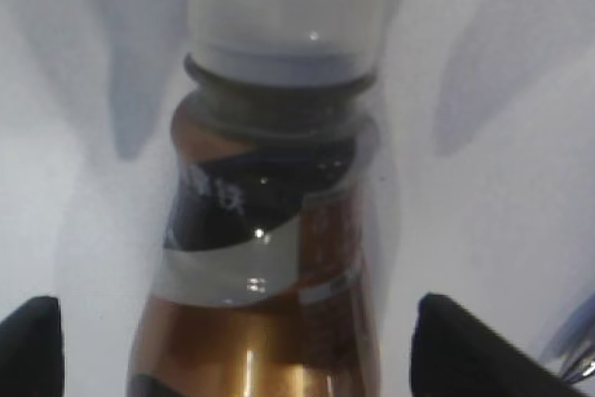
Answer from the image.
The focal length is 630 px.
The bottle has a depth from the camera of five inches.
